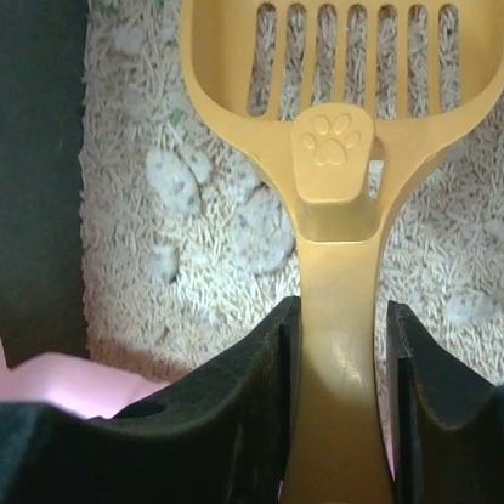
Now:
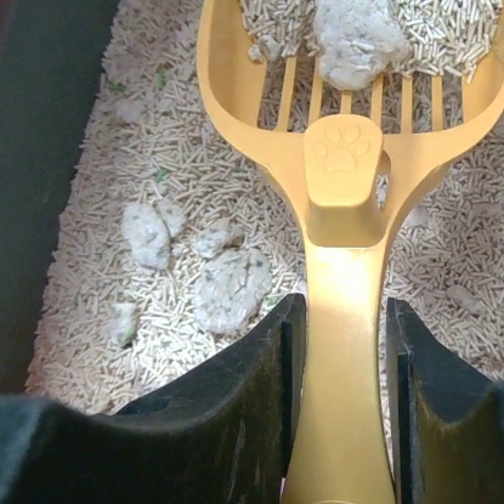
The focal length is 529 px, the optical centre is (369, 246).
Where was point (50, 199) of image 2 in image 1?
[65, 144]
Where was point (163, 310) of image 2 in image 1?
[201, 250]
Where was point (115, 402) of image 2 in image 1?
[170, 329]
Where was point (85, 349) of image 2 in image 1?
[132, 283]
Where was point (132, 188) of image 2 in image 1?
[149, 131]
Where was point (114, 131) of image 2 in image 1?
[116, 62]
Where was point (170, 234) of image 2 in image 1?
[198, 182]
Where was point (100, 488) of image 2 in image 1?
on the gripper
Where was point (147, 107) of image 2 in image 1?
[148, 35]
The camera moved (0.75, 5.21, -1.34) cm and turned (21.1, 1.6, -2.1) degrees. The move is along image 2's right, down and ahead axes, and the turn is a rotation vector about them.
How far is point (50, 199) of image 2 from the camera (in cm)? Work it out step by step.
In image 1: (65, 144)
Lens distortion: small
With the camera's turn undone = (65, 144) rotated by (-21.1, -1.6, 2.1) degrees = (47, 329)
Shift in y = 329 − 199 = 130 px
Pixels from centre = 329 − 246 = 83 px
Depth = (focal length × move down − pixels from centre × move ahead) / shift = (529 × 5.21 − 83 × (-1.34)) / 130 = (2756.09 − (-111.22)) / 130 = 2867.31 / 130 = 22.1 cm
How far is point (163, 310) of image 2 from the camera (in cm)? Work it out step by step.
In image 1: (201, 250)
Lens distortion: small
With the camera's turn undone = (201, 250) rotated by (-21.1, -1.6, 2.1) degrees = (168, 448)
Shift in y = 448 − 310 = 138 px
Pixels from centre = 448 − 246 = 202 px
Depth = (focal length × move down − pixels from centre × move ahead) / shift = (529 × 5.21 − 202 × (-1.34)) / 138 = (2756.09 − (-270.68)) / 138 = 3026.77 / 138 = 21.9 cm
